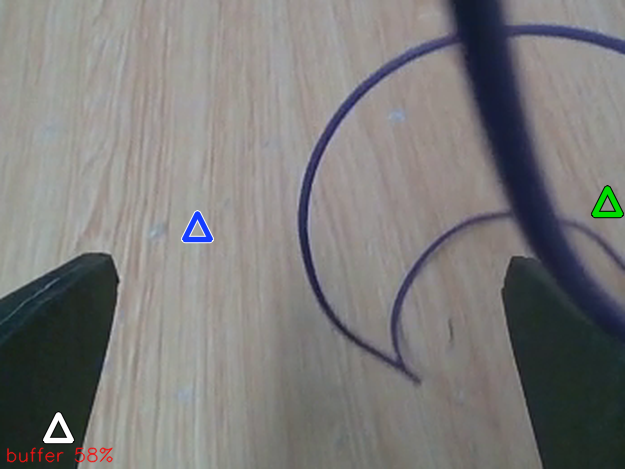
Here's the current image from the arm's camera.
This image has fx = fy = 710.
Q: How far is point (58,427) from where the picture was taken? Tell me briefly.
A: Depth: 12.2 centimeters.
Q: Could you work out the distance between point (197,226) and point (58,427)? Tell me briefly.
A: Roughly 12.2 centimeters in a straight line.
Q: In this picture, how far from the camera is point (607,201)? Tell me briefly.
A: Roughly 23.7 centimeters.
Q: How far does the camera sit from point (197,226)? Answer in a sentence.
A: It's 23.9 centimeters away.
